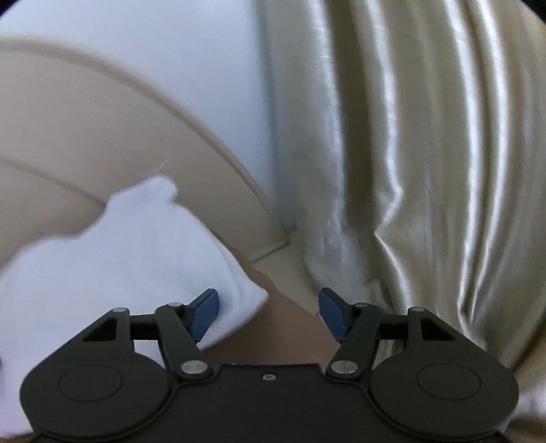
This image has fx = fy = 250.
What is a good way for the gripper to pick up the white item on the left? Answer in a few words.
Pinch a raised fold gently

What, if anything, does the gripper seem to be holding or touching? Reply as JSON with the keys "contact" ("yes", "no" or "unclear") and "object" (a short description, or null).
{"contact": "unclear", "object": "white cloth"}

What depth would a depth sensor at the camera report for the pale wall seen at column 191, row 61? No need to be exact.
37 centimeters.

Report the point-to-point distance between the surface at column 236, row 206 and the pale wall seen at column 191, row 61. No need to be exact.
33 centimeters.

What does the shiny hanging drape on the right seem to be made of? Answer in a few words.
Satin-like fabric

